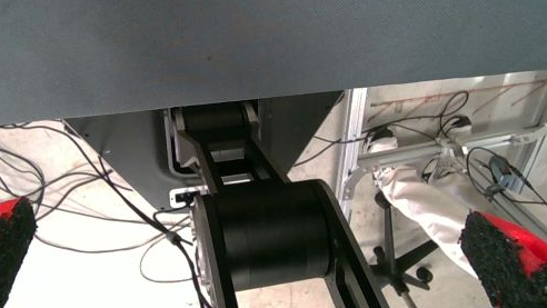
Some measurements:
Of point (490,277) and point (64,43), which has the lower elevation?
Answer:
Point (64,43)
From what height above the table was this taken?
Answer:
195 millimetres
